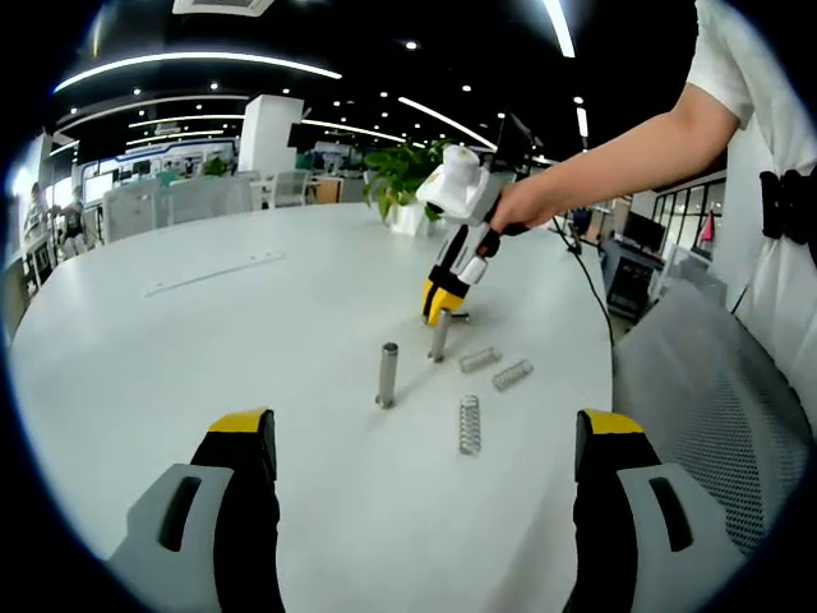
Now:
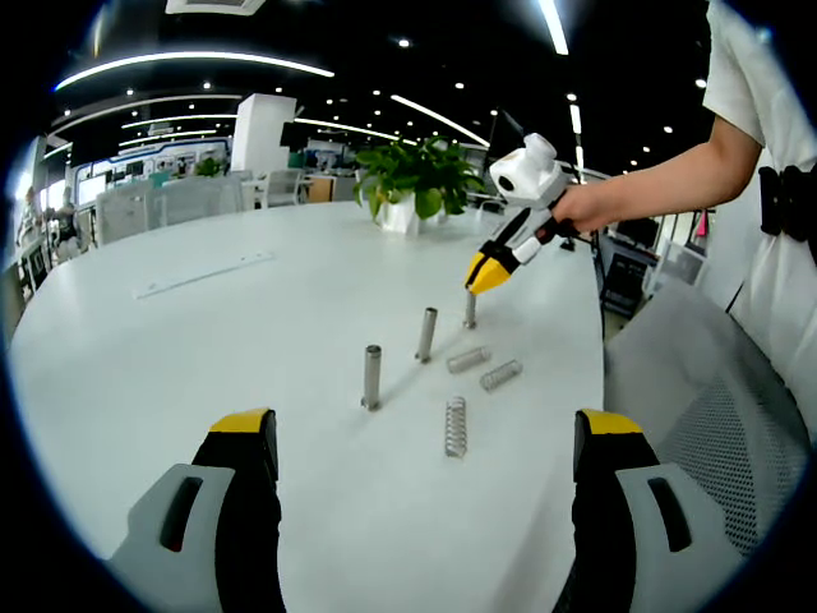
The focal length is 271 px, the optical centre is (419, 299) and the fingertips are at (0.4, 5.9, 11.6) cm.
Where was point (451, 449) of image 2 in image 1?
[465, 447]
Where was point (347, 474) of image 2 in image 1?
[360, 471]
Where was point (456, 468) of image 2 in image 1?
[467, 465]
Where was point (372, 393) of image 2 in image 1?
[387, 391]
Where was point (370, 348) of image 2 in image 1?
[387, 345]
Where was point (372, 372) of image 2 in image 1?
[388, 369]
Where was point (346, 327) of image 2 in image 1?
[354, 328]
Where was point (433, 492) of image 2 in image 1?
[446, 489]
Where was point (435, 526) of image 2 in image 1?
[448, 523]
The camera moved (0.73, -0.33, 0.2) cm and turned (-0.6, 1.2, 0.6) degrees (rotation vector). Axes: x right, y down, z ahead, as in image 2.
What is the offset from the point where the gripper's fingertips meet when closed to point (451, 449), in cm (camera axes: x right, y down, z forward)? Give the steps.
Match in image 1: (465, 447)
Lens distortion: too large to triangulate
Estimated depth ≈ 17.8 cm
Right of the camera ≈ 2.4 cm
Down from the camera ≈ 11.1 cm
Offset = (right, down, depth) − fingertips = (2.4, 11.1, 17.8) − (0.4, 5.9, 11.6) = (2.0, 5.2, 6.2) cm
If I closed now, would that point be between the fingertips? no
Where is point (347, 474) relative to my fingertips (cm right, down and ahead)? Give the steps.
Match in image 1: (360, 471)
Lens distortion: too large to triangulate
Estimated depth ≈ 14.8 cm
Right of the camera ≈ -4.8 cm
Down from the camera ≈ 11.6 cm
Offset = (right, down, depth) − fingertips = (-4.8, 11.6, 14.8) − (0.4, 5.9, 11.6) = (-5.2, 5.7, 3.2) cm
If I closed now, would that point be between the fingertips? no
